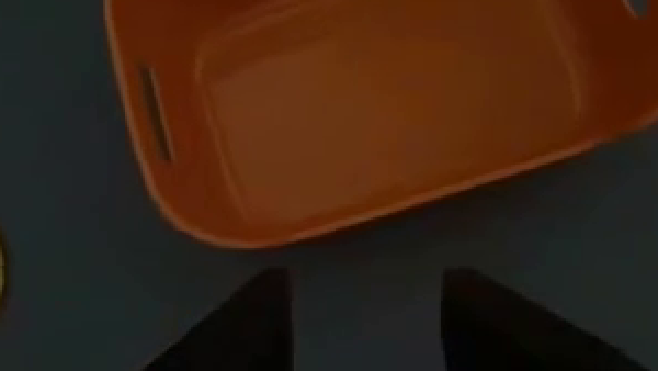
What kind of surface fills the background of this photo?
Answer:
It is a plain, dark bluish-grey surface.
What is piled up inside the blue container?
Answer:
The container is orange rather than blue, and no items can be seen in the visible part of it.
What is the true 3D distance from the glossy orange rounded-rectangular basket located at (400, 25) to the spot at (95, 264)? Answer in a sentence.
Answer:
The Euclidean distance from the glossy orange rounded-rectangular basket located at (400, 25) to the spot at (95, 264) measures 5.5 inches.
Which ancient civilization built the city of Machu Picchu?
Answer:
The Inca
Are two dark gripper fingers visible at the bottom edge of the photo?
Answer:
Yes, two dark fingers reach in from the bottom edge.
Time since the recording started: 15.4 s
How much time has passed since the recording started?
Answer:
15.4 seconds
